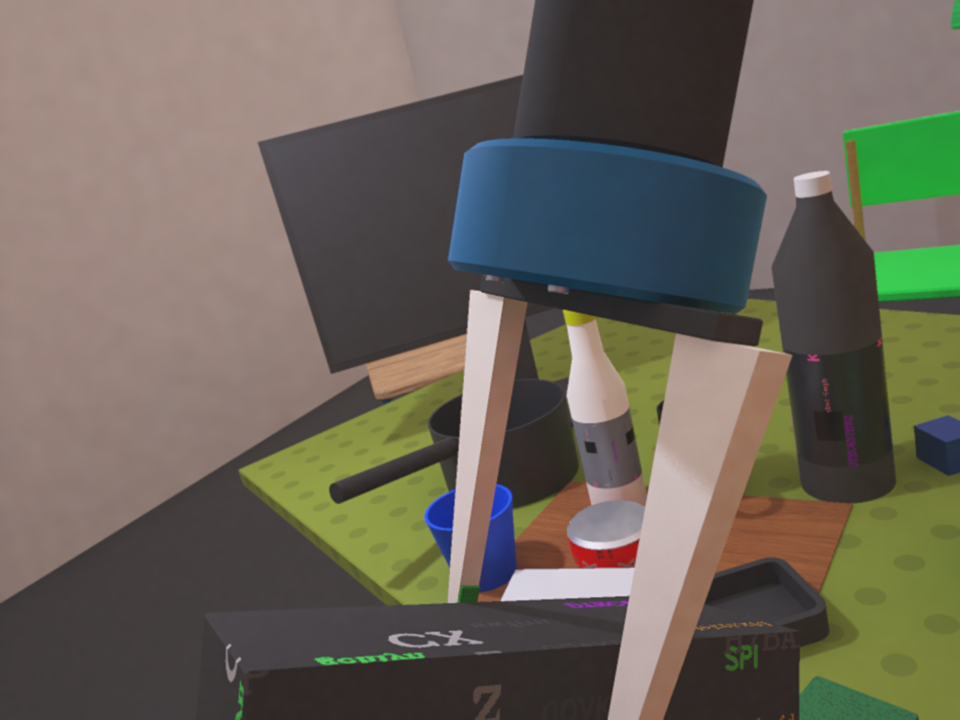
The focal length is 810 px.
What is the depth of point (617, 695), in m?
0.185
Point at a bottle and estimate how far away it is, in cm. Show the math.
Pixel: (833, 350)
Endpoints: (810, 173), (855, 502)
Apparent size = √((855 - 810)² + (502 - 173)²) = 332 px
Real size ≈ 31.5 cm
Distance = focal length × real size / apparent size = 810 × 31.5 / 332 = 76.9 cm
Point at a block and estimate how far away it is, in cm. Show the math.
Pixel: (939, 444)
Endpoints: (937, 419), (937, 468)
Apparent size = 468 - 419 = 49 px
Real size ≈ 4.9 cm
Distance = focal length × real size / apparent size = 810 × 4.9 / 49 = 81.0 cm
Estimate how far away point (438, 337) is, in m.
1.123
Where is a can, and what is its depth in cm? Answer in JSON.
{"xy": [606, 535], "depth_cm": 76.3}
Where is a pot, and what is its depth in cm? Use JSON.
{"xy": [524, 455], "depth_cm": 91.2}
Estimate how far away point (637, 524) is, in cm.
76.8
